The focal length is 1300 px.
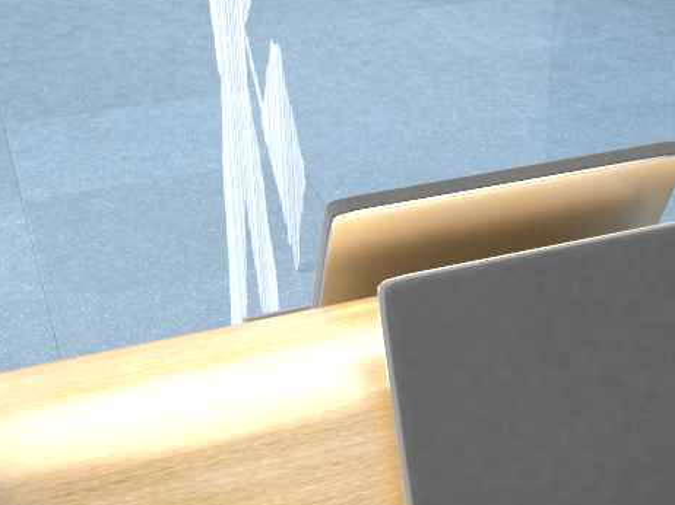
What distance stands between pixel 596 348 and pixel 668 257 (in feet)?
0.45

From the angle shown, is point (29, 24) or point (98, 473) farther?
point (29, 24)

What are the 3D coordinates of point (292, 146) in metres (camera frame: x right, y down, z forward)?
(-0.10, -0.24, 2.99)

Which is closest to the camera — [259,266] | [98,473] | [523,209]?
[98,473]

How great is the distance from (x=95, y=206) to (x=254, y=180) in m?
0.91

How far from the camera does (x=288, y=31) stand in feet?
14.7

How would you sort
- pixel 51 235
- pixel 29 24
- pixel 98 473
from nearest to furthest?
pixel 98 473 → pixel 51 235 → pixel 29 24

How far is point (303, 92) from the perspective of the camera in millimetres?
4038

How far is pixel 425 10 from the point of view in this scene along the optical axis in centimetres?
464

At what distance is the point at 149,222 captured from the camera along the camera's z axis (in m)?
3.36

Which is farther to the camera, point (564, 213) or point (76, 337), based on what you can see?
point (76, 337)

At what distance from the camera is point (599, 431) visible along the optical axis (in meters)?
1.49

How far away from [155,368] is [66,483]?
16cm

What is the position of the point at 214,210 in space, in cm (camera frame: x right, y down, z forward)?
(-32, -11, 340)

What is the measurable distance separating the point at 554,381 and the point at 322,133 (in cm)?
239

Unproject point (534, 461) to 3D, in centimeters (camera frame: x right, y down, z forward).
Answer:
(22, 24, 147)

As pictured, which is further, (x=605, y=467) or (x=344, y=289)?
(x=344, y=289)

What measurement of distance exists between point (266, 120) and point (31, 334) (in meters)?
0.73

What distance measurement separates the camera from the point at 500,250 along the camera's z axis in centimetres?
172

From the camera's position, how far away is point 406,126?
3812 mm

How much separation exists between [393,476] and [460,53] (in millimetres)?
2955

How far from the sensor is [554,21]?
4527mm

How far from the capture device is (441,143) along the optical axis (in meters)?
3.71
